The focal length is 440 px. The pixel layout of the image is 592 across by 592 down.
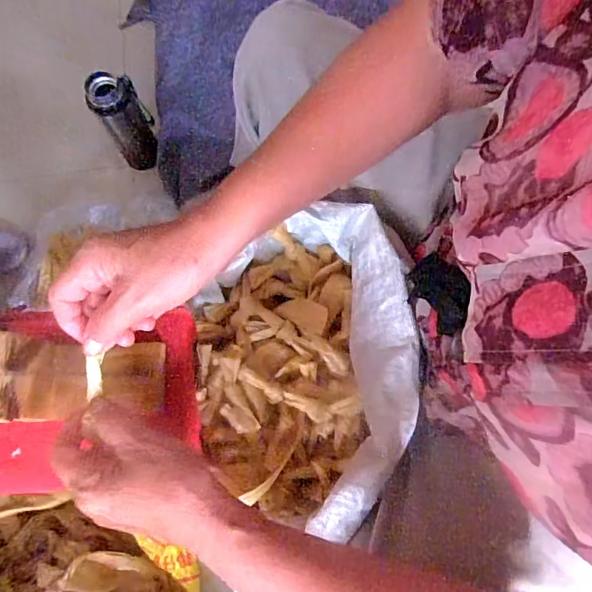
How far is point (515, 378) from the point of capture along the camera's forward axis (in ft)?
0.78

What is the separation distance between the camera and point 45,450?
14.38 inches

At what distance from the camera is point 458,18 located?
253 millimetres

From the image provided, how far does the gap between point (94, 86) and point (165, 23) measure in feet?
0.56

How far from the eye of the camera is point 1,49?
966 mm

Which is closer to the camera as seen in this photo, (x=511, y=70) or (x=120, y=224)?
(x=511, y=70)

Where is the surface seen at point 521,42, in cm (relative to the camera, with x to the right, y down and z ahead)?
(11.8, -13.3, 23.4)

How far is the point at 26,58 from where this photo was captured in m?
1.00

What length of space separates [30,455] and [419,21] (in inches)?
16.75

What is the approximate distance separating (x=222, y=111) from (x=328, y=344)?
494 mm

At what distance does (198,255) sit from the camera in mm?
285

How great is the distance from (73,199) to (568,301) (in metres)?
0.94

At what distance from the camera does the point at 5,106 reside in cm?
91.5

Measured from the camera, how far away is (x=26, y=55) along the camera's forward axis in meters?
0.99

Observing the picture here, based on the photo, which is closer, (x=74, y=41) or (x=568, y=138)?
(x=568, y=138)

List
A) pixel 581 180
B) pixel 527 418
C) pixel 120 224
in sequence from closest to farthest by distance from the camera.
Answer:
pixel 581 180
pixel 527 418
pixel 120 224

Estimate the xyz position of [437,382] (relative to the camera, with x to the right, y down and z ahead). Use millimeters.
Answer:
(122, 74, 384)

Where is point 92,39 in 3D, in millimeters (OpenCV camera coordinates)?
(-469, -591, 1027)

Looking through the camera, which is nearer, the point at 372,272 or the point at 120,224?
the point at 372,272

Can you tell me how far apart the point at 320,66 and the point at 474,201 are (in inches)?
9.67

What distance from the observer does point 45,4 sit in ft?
3.13

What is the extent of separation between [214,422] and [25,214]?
0.69 m

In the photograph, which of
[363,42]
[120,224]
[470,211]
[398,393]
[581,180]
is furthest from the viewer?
[120,224]
